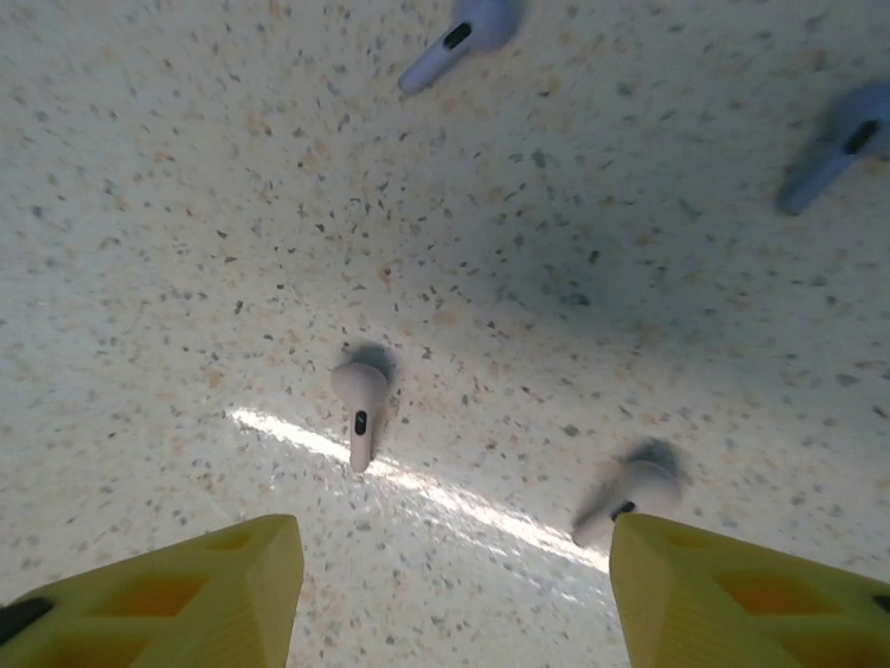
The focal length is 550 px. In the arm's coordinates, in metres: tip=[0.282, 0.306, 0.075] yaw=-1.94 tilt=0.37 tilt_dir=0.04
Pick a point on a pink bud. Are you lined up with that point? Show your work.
Pink bud: at (359, 404)
Going straight down, the gripper lands at: (488, 432)
Offset right in the picture ≈ -0.034 m
Offset up in the picture ≈ 0.010 m
Picture right, in the arm's axes = (cos(yaw), sin(yaw)) = (cos(-1.94), sin(-1.94)) = (-0.361, -0.933)
Picture up, in the arm's axes = (-sin(yaw), cos(yaw)) = (0.933, -0.361)
Move = offset right × picture right + offset up × picture up = -0.034 × (-0.361, -0.933) + 0.010 × (0.933, -0.361) = (0.022, 0.028) m
Target = tip + move = (0.282, 0.306) + (0.022, 0.028) = (0.304, 0.334) m
Distance to move = √(0.022² + 0.028²) = 0.036 m
Lined up (within 0.02 m)? 0.036 ≥ 0.02, so no
